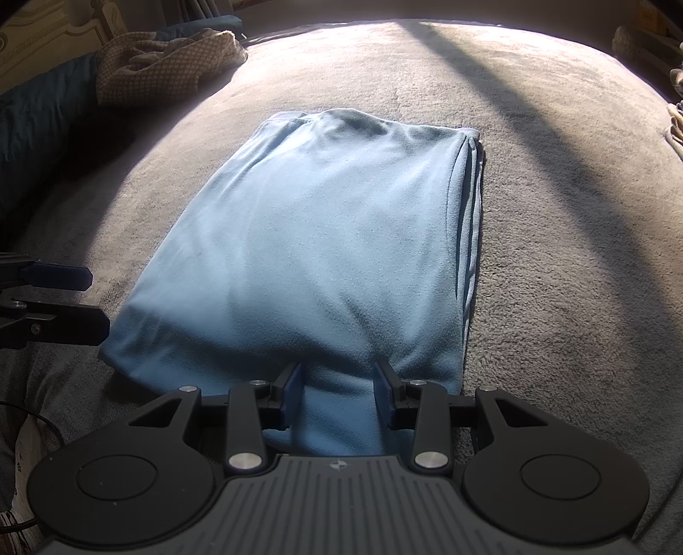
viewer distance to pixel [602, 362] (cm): 13.8
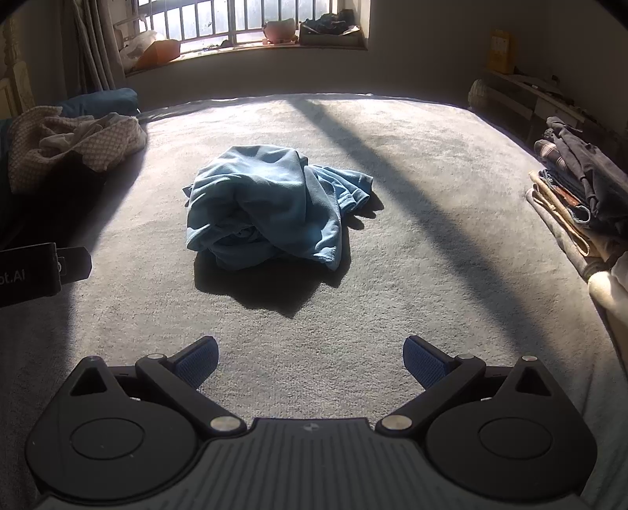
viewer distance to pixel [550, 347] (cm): 25.4
